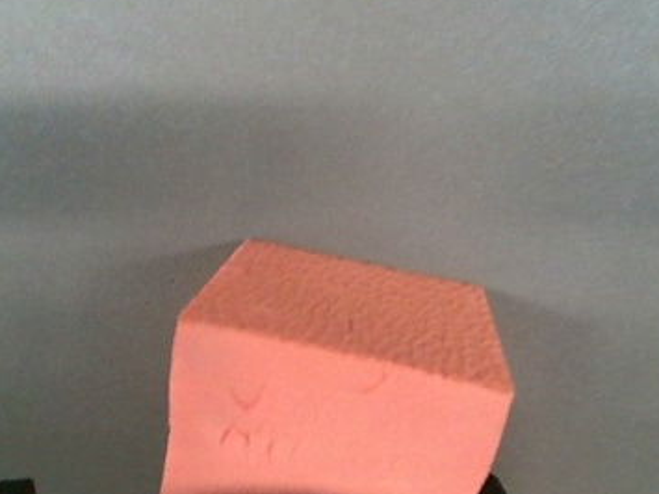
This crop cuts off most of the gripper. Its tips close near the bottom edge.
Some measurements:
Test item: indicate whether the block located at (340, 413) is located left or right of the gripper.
right
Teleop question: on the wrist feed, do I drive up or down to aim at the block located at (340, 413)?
up
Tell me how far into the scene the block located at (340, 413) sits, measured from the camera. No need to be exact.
~130 millimeters
